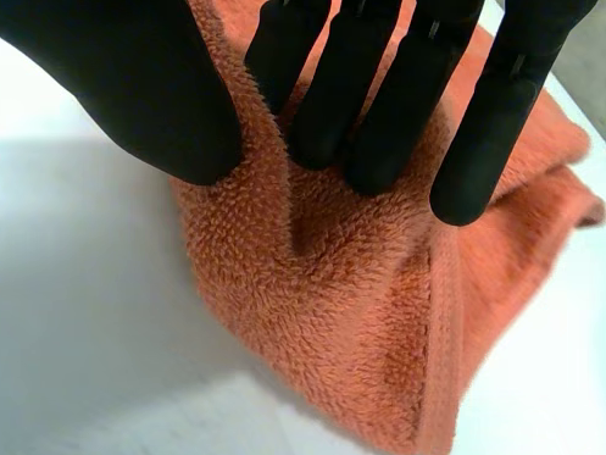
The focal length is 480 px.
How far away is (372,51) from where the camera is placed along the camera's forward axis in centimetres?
12.9

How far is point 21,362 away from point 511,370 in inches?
6.44

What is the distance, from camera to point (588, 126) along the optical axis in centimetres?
51.1

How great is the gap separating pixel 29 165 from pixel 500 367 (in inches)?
6.63

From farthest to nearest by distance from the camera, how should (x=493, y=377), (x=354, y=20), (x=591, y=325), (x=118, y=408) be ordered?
(x=591, y=325) > (x=493, y=377) > (x=354, y=20) > (x=118, y=408)

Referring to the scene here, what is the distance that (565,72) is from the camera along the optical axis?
54.8 centimetres

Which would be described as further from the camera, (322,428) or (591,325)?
(591,325)

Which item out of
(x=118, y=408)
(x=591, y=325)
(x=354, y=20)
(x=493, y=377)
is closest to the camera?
(x=118, y=408)

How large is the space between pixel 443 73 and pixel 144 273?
92mm

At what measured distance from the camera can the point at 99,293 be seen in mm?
107

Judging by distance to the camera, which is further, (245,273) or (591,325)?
(591,325)

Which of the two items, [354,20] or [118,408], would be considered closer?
[118,408]

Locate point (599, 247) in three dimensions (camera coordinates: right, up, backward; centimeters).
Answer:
(19.5, -1.3, -31.2)

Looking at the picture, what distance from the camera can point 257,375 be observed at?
11.8cm

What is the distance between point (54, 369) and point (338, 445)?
0.07 m

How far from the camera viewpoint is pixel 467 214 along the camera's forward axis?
0.12 meters

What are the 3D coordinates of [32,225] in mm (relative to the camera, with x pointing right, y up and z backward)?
(-61, 1, -108)

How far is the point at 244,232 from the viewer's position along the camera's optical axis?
4.53 inches

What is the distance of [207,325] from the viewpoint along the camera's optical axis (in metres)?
0.12

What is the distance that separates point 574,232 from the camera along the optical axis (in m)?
0.30

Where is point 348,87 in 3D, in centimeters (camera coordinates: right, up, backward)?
(1.2, 3.8, -12.9)

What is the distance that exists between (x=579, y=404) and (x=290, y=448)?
0.474ft

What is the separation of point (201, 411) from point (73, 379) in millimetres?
28
